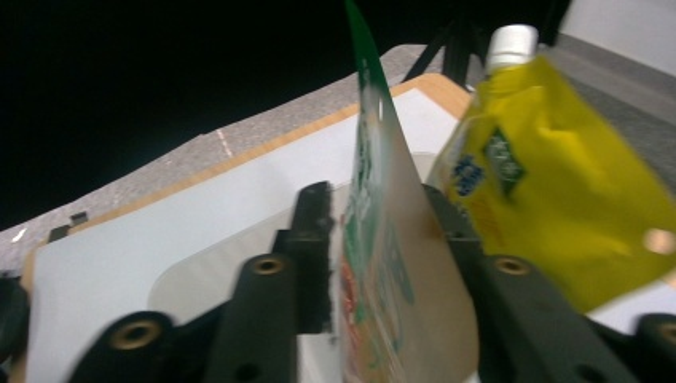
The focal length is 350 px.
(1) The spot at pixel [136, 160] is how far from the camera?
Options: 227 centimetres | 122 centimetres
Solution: 122 centimetres
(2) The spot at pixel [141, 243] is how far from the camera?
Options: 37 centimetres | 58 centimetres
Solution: 37 centimetres
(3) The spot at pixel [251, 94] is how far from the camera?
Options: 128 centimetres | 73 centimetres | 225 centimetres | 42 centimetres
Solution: 128 centimetres
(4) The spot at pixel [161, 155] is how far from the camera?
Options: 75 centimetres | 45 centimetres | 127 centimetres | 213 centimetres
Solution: 127 centimetres
